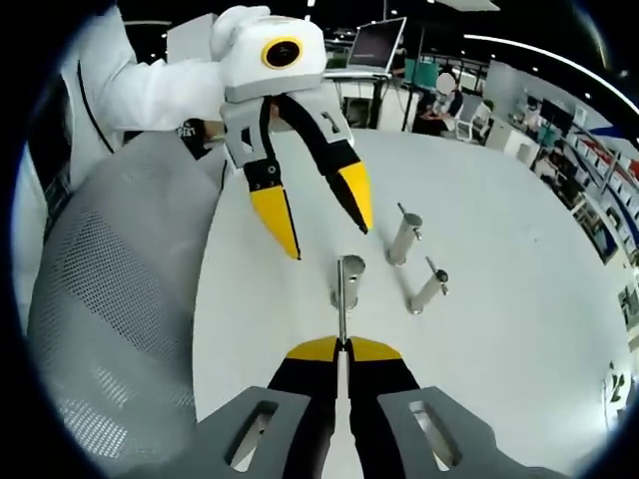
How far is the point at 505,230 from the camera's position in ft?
0.985

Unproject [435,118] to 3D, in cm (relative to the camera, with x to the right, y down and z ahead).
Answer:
(109.9, -133.2, 175.8)

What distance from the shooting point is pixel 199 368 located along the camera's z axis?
0.143 metres

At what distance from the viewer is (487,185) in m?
0.409

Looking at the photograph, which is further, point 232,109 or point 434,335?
point 434,335

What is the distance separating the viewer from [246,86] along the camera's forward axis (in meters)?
0.109

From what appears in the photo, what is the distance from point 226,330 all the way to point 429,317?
204mm

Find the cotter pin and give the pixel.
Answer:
(339,300)

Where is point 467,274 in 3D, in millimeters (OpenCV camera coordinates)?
(175, 40, 232)

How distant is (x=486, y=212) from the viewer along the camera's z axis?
32.9cm

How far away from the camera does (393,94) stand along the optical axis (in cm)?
162.0

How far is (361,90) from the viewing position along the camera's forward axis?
58.92 inches

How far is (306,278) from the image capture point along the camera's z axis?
21.9 centimetres

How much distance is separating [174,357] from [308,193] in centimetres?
29.0

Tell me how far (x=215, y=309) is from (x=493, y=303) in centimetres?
32.5

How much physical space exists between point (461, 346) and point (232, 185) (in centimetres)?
40.5

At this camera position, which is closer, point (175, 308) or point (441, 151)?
point (175, 308)

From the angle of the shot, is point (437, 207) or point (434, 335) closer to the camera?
point (434, 335)
